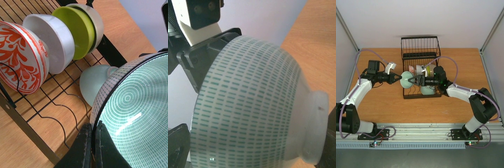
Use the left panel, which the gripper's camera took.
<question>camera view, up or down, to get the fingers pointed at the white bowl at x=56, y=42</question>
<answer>up</answer>
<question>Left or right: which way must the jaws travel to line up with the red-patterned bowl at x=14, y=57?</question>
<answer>left</answer>
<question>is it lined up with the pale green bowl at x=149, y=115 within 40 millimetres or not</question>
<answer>No.</answer>
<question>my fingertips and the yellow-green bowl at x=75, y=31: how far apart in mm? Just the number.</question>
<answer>235</answer>
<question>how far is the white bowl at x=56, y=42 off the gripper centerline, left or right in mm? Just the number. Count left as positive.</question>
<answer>61</answer>
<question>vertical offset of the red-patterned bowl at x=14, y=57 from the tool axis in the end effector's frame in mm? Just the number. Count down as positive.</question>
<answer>-4</answer>
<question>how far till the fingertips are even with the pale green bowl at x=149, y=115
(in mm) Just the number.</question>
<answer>50</answer>
